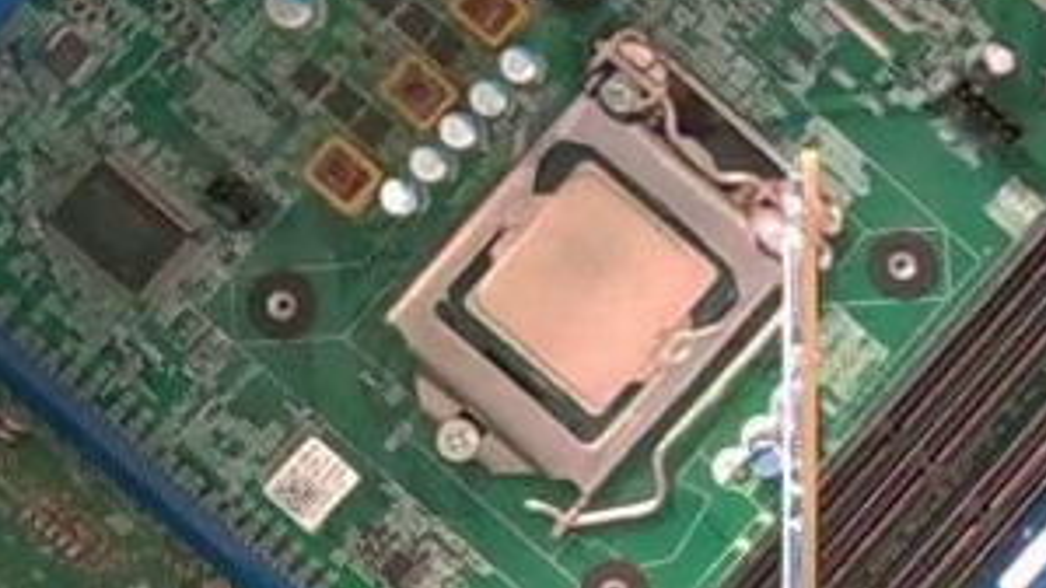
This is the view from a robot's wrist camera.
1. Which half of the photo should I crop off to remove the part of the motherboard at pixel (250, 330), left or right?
left
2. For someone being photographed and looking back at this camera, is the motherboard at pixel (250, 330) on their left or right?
right
